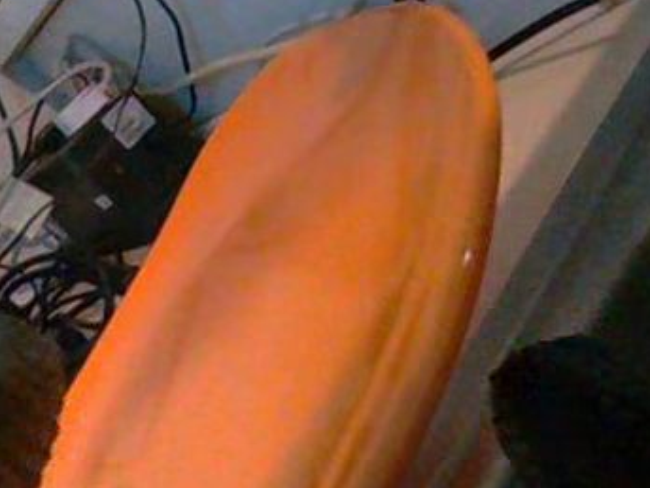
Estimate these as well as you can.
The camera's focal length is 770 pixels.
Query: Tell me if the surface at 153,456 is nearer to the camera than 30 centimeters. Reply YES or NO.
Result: YES
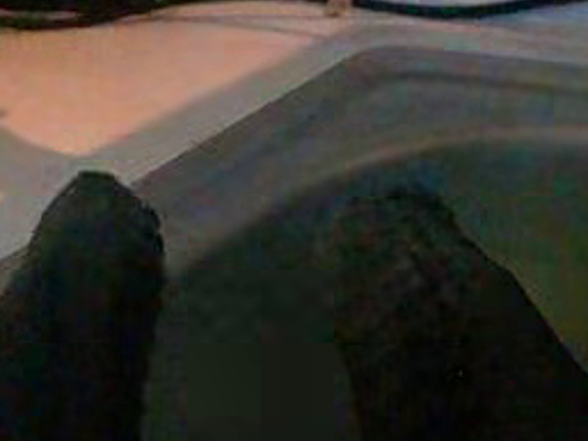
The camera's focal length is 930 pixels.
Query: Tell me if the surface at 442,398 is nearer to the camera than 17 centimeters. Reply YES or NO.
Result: YES
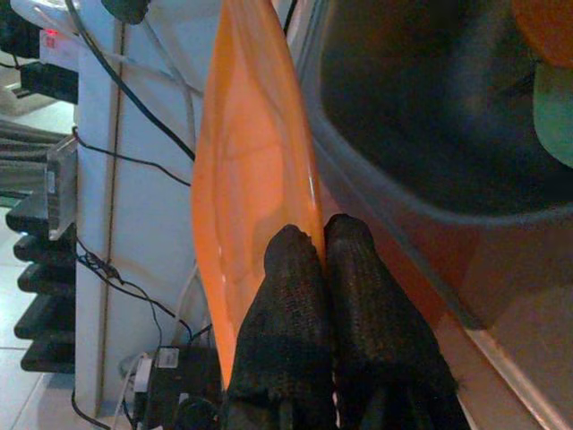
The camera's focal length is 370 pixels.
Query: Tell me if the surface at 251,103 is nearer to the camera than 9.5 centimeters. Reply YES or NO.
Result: NO
